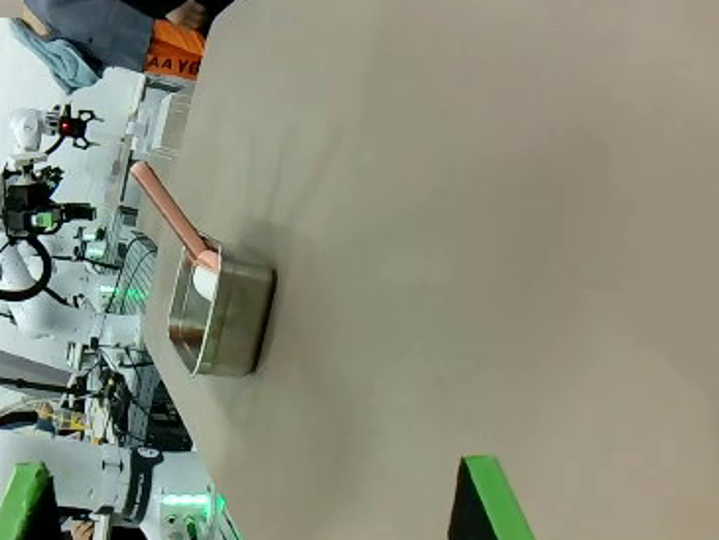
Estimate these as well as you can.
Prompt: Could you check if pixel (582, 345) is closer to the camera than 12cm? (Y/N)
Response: N

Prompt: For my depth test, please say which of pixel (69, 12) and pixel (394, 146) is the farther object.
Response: pixel (69, 12)

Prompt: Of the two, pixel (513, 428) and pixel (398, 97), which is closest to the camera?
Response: pixel (513, 428)

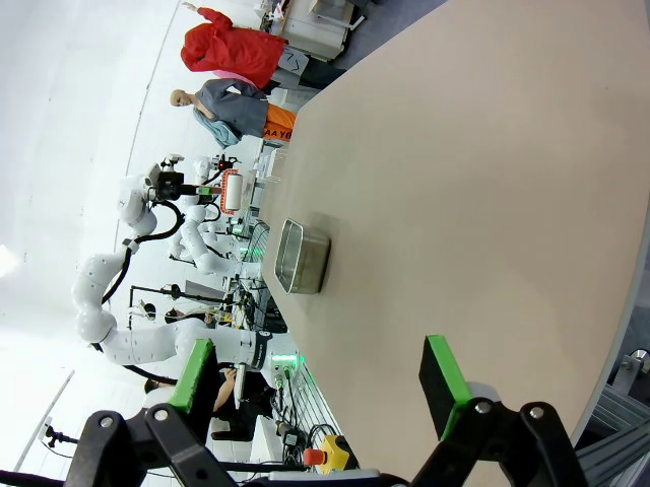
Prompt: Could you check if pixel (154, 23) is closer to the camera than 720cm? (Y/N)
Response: Y

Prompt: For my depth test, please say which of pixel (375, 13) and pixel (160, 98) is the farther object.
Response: pixel (160, 98)

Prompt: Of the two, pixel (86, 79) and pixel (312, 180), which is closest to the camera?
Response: pixel (312, 180)

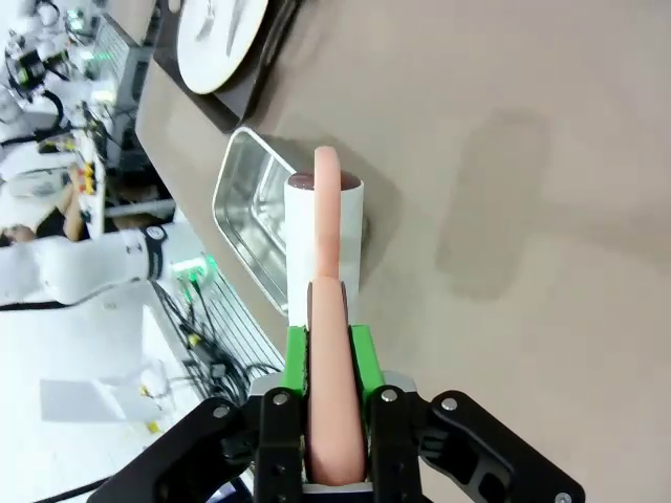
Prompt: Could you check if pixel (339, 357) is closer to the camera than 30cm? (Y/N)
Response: Y

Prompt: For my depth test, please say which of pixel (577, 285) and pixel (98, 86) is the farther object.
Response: pixel (98, 86)

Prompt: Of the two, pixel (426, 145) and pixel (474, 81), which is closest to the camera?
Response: pixel (474, 81)

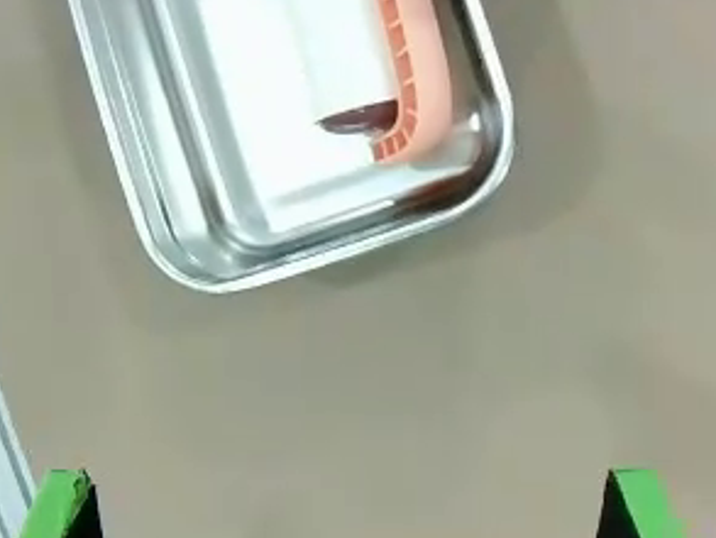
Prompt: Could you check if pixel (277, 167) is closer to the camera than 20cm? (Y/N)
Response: N

